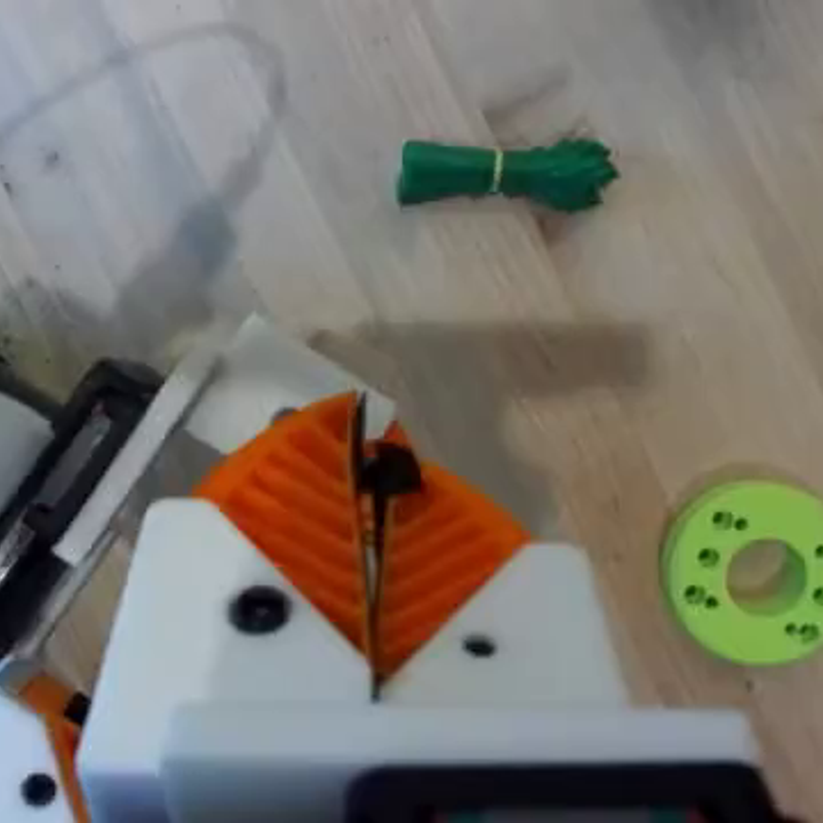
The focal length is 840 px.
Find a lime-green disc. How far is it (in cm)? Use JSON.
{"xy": [766, 627], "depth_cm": 39.7}
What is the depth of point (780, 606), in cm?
40.1
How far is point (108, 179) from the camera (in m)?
0.41
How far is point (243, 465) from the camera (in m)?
0.17
